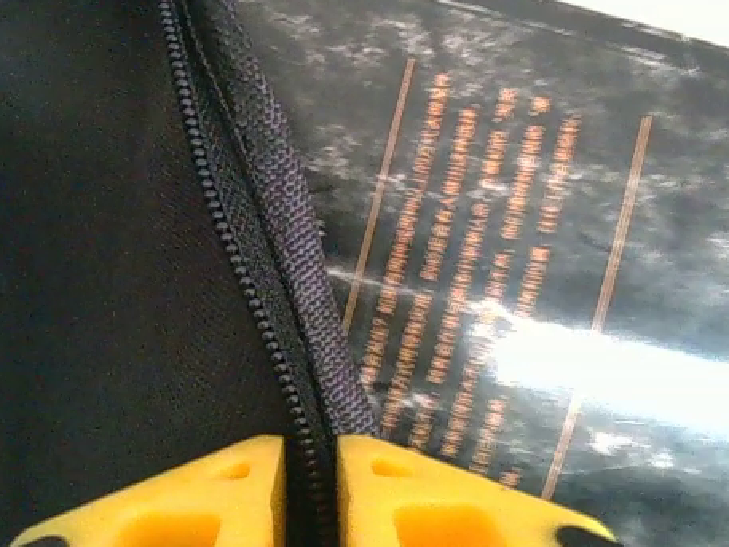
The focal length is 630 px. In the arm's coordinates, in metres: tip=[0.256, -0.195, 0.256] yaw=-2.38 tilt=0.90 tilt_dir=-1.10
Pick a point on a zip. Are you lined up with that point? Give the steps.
Zip: pixel (305, 432)
Going straight down, the gripper lands at: (312, 463)
Gap right in the picture ~ -0.002 m
Gap up in the picture ~ 0.004 m
Picture right, in the arm's axes = (cos(yaw), sin(yaw)) = (cos(-2.38), sin(-2.38)) = (-0.724, -0.690)
Picture up, in the arm's axes = (-sin(yaw), cos(yaw)) = (0.690, -0.724)
Move = gap right * picture right + gap up * picture up = -0.002 * (-0.724, -0.690) + 0.004 * (0.690, -0.724) = (0.004, -0.002) m
Target = tip + move = (0.256, -0.195) + (0.004, -0.002) = (0.260, -0.197) m
Length of the move = sqrt(0.004**2 + (-0.002)**2) = 0.004 m
Lined up (within 0.02 m)? 0.004 < 0.02, so yes
